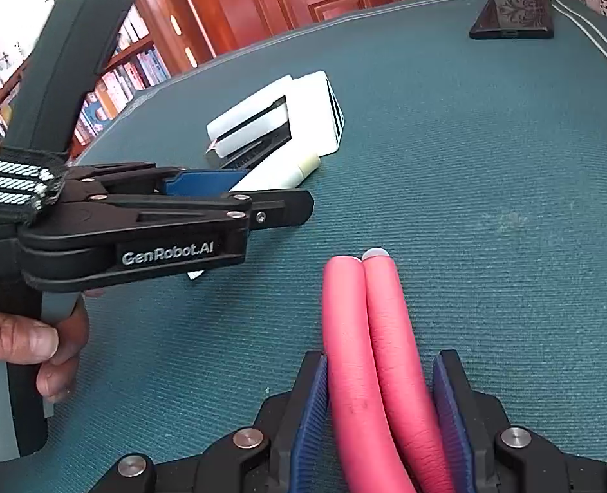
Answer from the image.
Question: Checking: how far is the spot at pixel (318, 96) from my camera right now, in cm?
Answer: It's roughly 24.5 centimetres from the lens.

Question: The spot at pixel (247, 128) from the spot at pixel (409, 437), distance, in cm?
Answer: About 22.6 centimetres.

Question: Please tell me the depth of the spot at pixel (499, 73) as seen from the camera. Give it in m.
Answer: Roughly 0.240 metres.

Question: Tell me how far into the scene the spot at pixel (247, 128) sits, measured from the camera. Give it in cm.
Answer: Maybe 26.6 centimetres.

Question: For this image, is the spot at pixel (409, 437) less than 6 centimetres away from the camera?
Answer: no

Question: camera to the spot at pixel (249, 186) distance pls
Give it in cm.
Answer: Estimated at 22.7 centimetres.

